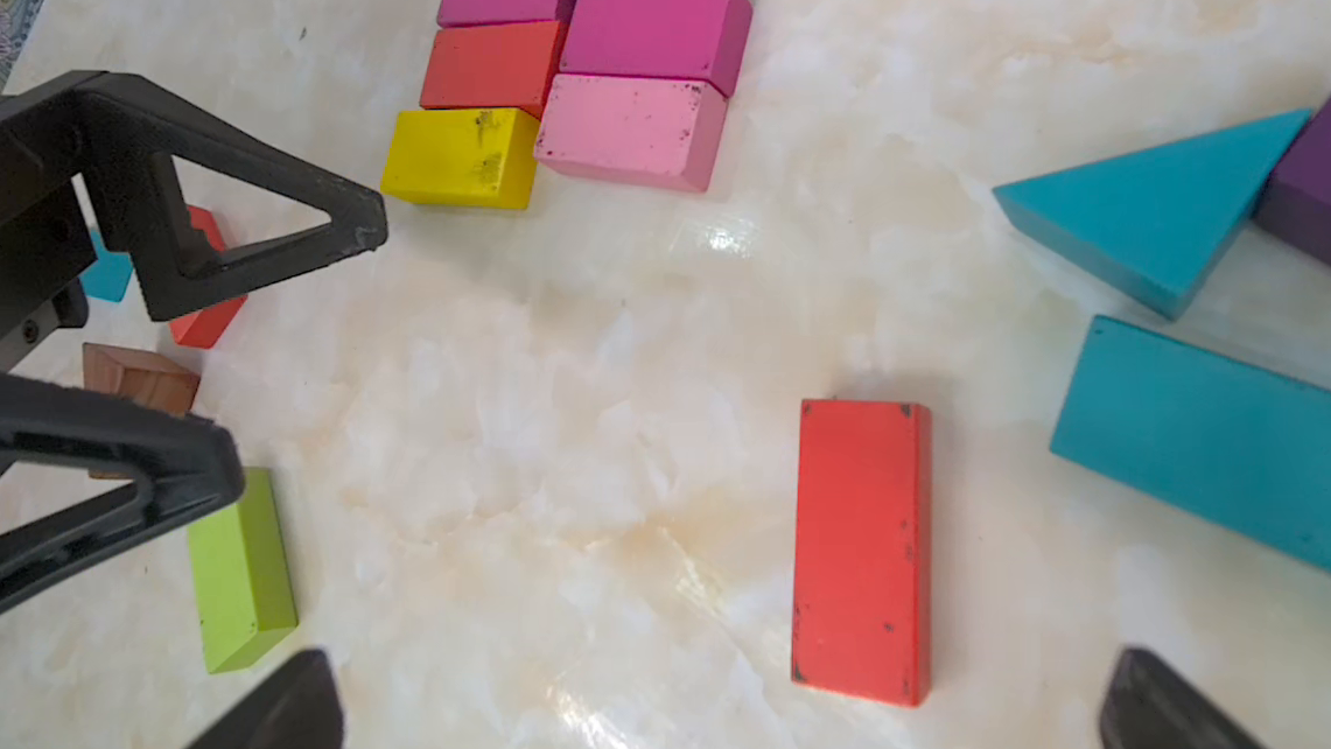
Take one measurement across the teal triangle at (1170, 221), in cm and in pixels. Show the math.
Physical size ≈ 2.9 cm
Edge pixels: (1151, 149), (1190, 298)
Apparent size = √((1190 - 1151)² + (298 - 149)²) = 154 px
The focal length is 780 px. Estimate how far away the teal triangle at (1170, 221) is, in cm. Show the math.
Depth = focal length · physical size / apparent size = 780 · 2.9 / 154 = 14.7 cm
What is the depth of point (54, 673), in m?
0.341
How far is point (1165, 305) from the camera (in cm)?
16.0
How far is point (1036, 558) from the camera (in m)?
0.176
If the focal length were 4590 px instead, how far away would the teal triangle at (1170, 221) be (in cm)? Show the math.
Depth = focal length · physical size / apparent size = 4590 · 2.9 / 154 = 86.4 cm
